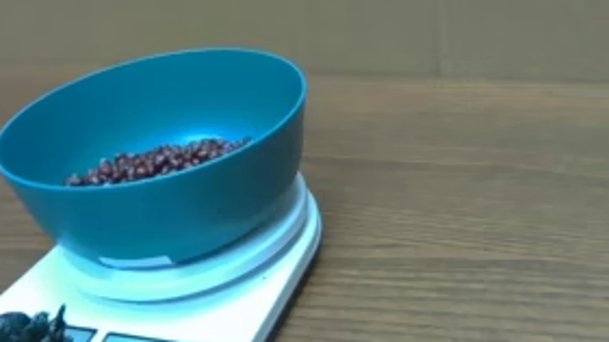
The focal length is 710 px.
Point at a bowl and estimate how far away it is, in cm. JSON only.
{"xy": [204, 94], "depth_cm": 46.3}
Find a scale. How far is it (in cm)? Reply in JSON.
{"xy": [170, 323], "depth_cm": 34.4}
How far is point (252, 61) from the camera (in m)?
0.447
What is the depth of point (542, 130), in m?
0.543
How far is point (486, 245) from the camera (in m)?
0.417
